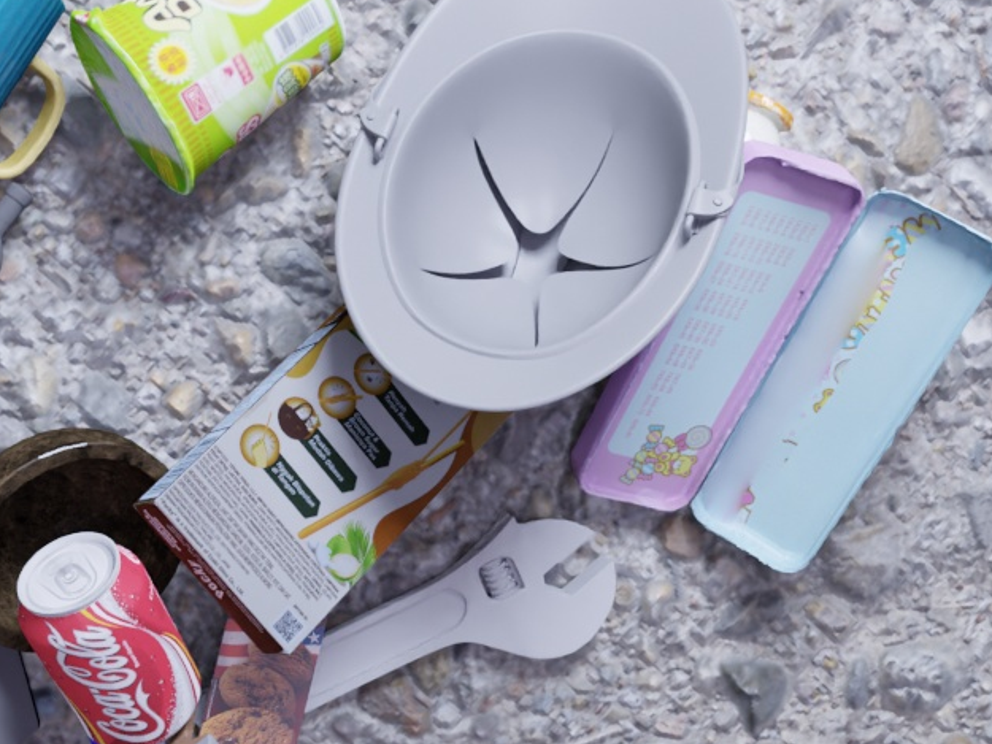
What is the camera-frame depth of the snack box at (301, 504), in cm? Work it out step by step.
Edge pixels: (262, 650), (499, 413)
Real span across the view ≈ 17.1 cm
Span in the image = √((499 − 262)² + (650 − 413)²) = 335 px
Focal length ≈ 1460 px
Distance from the camera = focal length × real span / span in the image = 1460 × 17.1 / 335 = 74.5 cm
